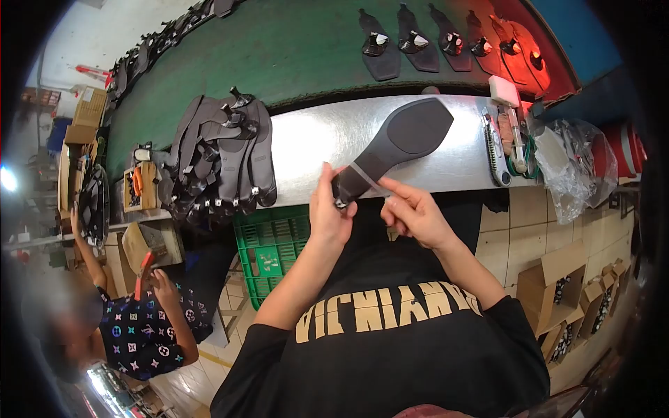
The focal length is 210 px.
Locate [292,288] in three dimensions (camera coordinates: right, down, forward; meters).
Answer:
(-0.060, 0.125, 0.322)

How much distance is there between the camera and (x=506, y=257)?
103.5cm

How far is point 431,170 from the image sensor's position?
14.13 inches

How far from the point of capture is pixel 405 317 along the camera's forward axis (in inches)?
8.22

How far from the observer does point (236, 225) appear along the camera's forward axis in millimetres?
711

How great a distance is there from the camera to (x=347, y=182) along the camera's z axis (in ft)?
1.052

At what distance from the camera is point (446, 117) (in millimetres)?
293

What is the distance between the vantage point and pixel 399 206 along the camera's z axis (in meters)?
0.295

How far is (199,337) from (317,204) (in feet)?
2.901

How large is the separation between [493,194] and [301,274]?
27.09 inches

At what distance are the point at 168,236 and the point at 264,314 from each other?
646 millimetres

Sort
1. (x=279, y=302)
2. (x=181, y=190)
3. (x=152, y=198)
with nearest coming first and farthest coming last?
(x=279, y=302), (x=181, y=190), (x=152, y=198)

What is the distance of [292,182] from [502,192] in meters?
0.727

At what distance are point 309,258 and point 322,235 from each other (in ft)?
0.141

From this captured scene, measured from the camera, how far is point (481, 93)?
337 millimetres

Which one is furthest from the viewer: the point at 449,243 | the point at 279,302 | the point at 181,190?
the point at 181,190

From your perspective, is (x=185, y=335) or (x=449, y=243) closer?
(x=449, y=243)

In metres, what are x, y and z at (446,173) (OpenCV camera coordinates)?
(0.217, -0.068, 0.353)

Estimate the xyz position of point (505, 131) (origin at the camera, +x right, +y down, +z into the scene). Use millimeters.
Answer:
(352, -156, 299)

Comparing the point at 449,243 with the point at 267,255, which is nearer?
the point at 449,243

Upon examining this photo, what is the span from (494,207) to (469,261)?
1.718ft

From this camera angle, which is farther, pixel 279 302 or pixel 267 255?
pixel 267 255

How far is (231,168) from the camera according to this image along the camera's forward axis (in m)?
0.415
